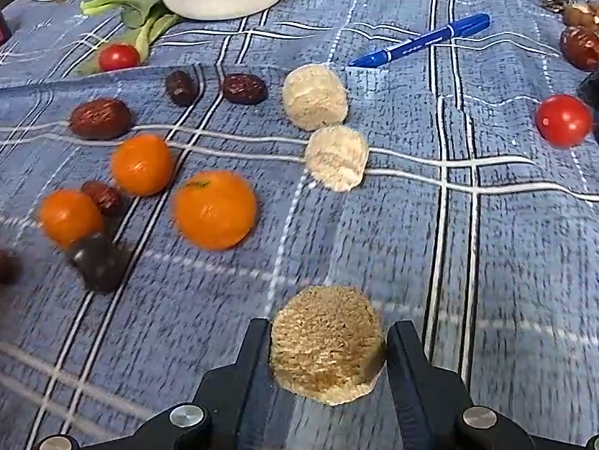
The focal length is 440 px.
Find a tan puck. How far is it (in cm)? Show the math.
Pixel: (326, 343)
Endpoints: (322, 403), (332, 286)
Span in the image = √((332 − 322)² + (403 − 286)²) = 117 px
True span ≈ 3.1 cm
Distance = focal length × true span / span in the image = 440 × 3.1 / 117 = 11.7 cm
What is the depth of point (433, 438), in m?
0.070
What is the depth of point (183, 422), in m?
0.072
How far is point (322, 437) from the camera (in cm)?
13.9
